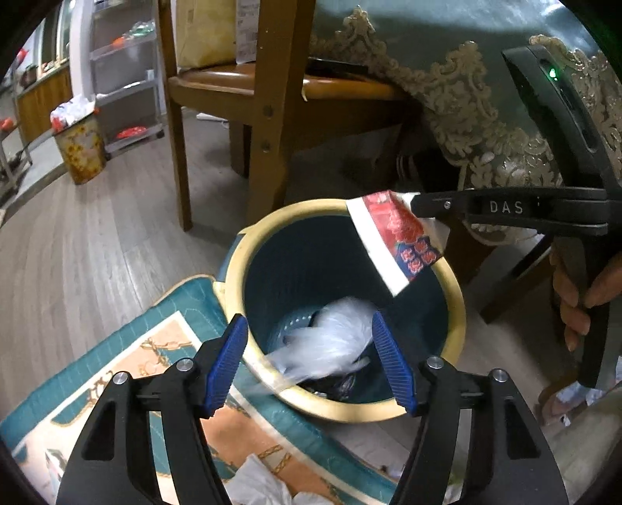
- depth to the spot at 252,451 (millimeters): 143
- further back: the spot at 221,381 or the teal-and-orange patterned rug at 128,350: teal-and-orange patterned rug at 128,350
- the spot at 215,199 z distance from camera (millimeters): 669
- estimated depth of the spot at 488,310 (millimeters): 519
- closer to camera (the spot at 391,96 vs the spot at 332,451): spot at 332,451
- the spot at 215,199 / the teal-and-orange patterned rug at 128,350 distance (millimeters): 573
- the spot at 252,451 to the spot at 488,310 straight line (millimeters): 657
